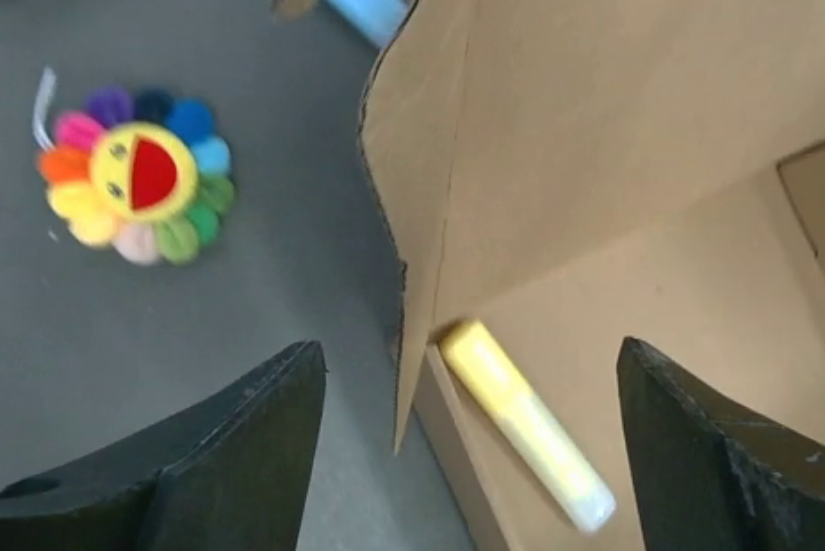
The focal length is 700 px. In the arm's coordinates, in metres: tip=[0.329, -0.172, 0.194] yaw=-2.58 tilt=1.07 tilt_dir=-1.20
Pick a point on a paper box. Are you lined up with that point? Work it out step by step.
Paper box: at (622, 90)
Where the gripper would land if lowered straight down: (346, 373)
Offset right in the picture ≈ 0.055 m
Offset up in the picture ≈ 0.078 m
Picture right, in the arm's axes = (cos(yaw), sin(yaw)) = (cos(-2.58), sin(-2.58)) = (-0.846, -0.533)
Picture up, in the arm's axes = (-sin(yaw), cos(yaw)) = (0.533, -0.846)
Move = offset right × picture right + offset up × picture up = 0.055 × (-0.846, -0.533) + 0.078 × (0.533, -0.846) = (-0.005, -0.095) m
New position = tip + move = (0.329, -0.172) + (-0.005, -0.095) = (0.324, -0.267) m
Distance to move = √((-0.005)² + (-0.095)²) = 0.095 m
Lined up (within 0.02 m)? 0.095 ≥ 0.02, so no
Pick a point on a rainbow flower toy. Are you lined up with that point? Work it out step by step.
Rainbow flower toy: at (136, 170)
Where the gripper would land if lowered straight down: (346, 373)
Offset right in the picture ≈ -0.089 m
Offset up in the picture ≈ 0.078 m
Picture right, in the arm's axes = (cos(yaw), sin(yaw)) = (cos(-2.58), sin(-2.58)) = (-0.846, -0.533)
Picture up, in the arm's axes = (-sin(yaw), cos(yaw)) = (0.533, -0.846)
Move = offset right × picture right + offset up × picture up = -0.089 × (-0.846, -0.533) + 0.078 × (0.533, -0.846) = (0.117, -0.019) m
New position = tip + move = (0.329, -0.172) + (0.117, -0.019) = (0.446, -0.191) m
Distance to move = √(0.117² + (-0.019)²) = 0.119 m
Lined up (within 0.02 m)? 0.119 ≥ 0.02, so no
